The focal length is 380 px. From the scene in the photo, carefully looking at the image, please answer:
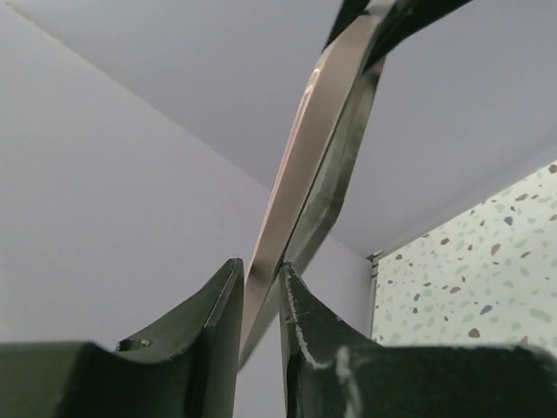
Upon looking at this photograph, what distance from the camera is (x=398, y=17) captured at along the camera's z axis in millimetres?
141

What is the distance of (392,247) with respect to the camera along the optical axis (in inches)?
32.90

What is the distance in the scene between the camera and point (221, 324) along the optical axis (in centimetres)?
9.2

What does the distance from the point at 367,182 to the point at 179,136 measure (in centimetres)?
39.4

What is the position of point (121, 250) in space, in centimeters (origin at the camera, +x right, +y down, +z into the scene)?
(-24.4, 6.5, 58.5)

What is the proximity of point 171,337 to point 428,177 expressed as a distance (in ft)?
2.30

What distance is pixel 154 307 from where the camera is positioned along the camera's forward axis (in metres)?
0.57

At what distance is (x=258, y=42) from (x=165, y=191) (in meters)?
0.30

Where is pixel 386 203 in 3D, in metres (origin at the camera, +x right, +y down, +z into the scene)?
(0.222, -0.011, 0.772)

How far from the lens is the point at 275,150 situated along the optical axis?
2.465ft

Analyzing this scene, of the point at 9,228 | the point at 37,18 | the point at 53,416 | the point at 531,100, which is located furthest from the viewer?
the point at 37,18

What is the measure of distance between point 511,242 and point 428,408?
637 millimetres

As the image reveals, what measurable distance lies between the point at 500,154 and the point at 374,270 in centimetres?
35.4

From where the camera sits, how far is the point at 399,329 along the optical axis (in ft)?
2.18

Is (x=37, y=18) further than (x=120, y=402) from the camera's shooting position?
Yes

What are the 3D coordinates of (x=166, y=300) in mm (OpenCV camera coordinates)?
(-173, 143, 585)

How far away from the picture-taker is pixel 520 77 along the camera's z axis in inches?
21.23

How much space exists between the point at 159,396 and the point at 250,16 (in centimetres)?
62.2

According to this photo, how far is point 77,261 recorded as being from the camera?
542 mm

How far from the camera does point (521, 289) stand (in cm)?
50.6

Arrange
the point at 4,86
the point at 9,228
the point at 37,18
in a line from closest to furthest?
the point at 9,228, the point at 4,86, the point at 37,18

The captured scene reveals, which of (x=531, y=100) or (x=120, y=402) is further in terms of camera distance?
(x=531, y=100)

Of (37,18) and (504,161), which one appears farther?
(37,18)
